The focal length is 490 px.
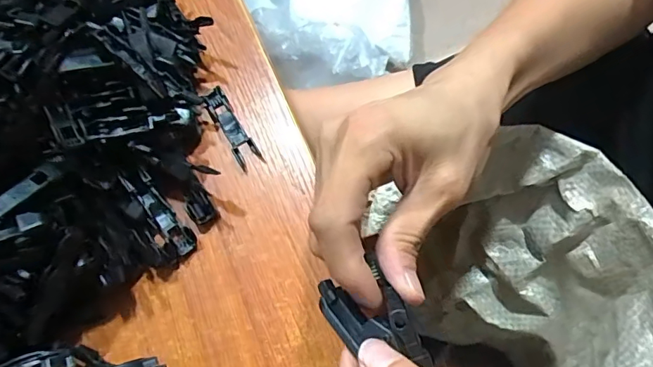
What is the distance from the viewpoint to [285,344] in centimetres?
24.8

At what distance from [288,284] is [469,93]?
131 mm

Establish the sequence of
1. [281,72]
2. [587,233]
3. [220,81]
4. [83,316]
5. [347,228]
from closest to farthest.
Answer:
[347,228]
[83,316]
[220,81]
[587,233]
[281,72]

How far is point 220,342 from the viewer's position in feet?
0.835

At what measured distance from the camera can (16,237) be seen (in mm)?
228

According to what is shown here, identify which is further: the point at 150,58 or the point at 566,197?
the point at 566,197

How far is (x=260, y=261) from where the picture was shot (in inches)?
10.45

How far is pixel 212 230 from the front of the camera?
0.906 ft

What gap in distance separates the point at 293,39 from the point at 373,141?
0.691 metres

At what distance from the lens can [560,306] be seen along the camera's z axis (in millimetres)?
377

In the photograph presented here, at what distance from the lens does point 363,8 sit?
36.28 inches

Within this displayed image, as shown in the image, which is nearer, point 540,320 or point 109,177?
point 109,177

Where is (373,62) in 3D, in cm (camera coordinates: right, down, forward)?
(7.6, -19.3, 78.9)

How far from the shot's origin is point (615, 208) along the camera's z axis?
12.37 inches

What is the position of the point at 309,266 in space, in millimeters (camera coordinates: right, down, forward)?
(-9, 44, 262)

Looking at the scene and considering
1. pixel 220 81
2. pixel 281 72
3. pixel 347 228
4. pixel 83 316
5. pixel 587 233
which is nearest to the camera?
pixel 347 228

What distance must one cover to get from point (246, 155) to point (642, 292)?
268 millimetres

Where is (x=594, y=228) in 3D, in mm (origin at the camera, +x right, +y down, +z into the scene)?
(184, 31, 339)

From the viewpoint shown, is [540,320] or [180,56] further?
[540,320]

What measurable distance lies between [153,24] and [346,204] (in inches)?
7.55

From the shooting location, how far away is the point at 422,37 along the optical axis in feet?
3.463
